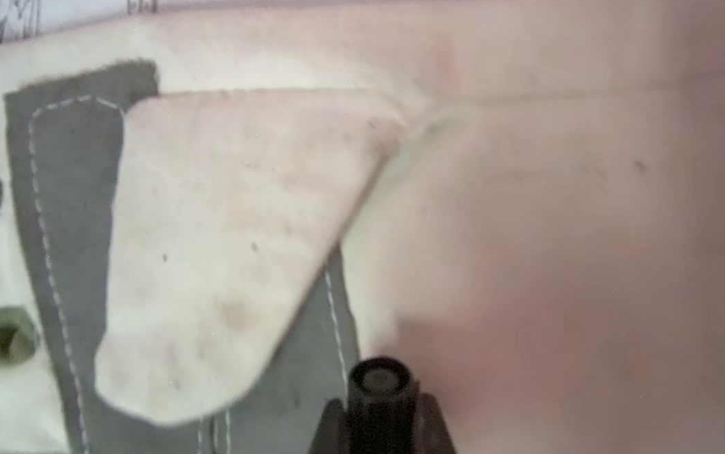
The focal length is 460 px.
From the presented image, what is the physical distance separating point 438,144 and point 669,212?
46 millimetres

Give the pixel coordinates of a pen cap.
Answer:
(381, 439)

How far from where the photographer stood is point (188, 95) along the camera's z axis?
3.90 inches

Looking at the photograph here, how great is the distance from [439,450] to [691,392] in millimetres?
54

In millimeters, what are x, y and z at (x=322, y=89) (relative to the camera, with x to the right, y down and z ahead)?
(-8, -27, 93)

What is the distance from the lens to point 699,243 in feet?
0.29

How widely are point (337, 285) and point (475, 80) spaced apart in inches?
1.97

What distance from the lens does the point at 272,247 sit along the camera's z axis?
0.10 m

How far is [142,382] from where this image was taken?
11.5 centimetres

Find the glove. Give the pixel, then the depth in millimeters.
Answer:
(584, 224), 91 millimeters

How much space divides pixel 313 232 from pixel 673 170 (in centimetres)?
7.1

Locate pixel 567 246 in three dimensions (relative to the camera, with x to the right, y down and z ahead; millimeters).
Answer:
(41, 3, 93)

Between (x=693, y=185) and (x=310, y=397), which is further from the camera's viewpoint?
(x=310, y=397)

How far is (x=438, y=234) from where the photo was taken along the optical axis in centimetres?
9.7

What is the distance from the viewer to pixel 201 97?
0.323ft

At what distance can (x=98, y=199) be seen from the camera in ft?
0.35

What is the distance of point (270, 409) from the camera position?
0.11 meters
